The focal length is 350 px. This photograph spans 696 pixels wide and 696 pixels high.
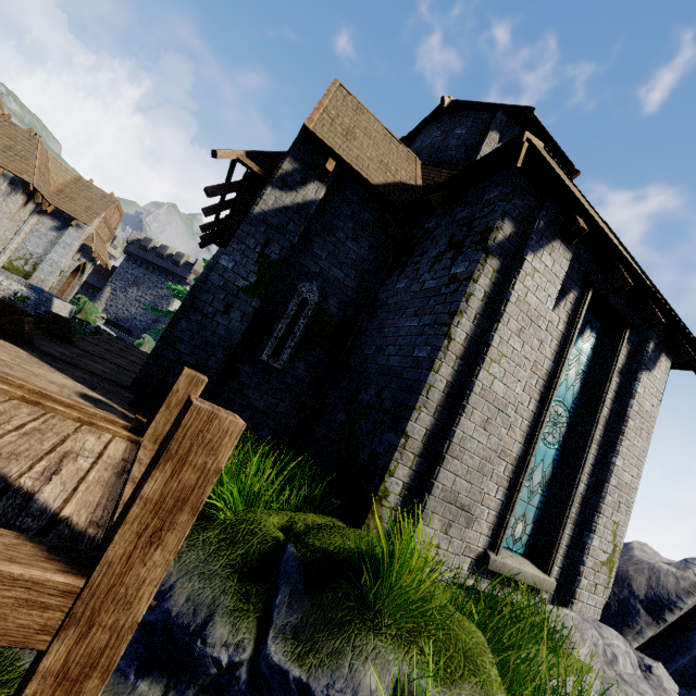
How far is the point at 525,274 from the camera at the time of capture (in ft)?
17.4

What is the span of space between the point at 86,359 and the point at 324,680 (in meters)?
8.35

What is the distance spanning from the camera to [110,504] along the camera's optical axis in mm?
2766

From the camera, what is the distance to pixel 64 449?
10.8 feet

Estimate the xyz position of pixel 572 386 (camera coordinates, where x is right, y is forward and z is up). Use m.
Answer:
(4.16, 6.45, -0.72)

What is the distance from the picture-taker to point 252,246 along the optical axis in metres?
6.45

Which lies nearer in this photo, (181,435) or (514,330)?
(181,435)

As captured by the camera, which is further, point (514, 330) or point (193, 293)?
point (193, 293)

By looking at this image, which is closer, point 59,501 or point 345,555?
point 59,501

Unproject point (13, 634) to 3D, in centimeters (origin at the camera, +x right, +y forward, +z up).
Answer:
(-157, 164, -135)

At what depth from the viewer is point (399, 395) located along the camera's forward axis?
5074 mm

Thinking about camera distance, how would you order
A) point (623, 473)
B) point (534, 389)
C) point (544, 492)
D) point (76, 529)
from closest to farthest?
point (76, 529) → point (534, 389) → point (544, 492) → point (623, 473)

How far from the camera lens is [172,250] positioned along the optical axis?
4666 cm

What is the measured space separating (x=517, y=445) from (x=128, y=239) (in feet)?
178

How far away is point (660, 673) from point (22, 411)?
9.28m

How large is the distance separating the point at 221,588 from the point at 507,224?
229 inches

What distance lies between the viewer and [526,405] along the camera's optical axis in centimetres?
564

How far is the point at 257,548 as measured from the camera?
313 cm

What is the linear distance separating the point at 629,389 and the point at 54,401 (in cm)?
936

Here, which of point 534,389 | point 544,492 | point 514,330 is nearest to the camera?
point 514,330

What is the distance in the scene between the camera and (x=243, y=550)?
10.1ft

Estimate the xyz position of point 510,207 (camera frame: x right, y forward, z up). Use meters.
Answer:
(2.54, 5.43, 2.20)

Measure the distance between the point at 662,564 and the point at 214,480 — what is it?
9425 mm
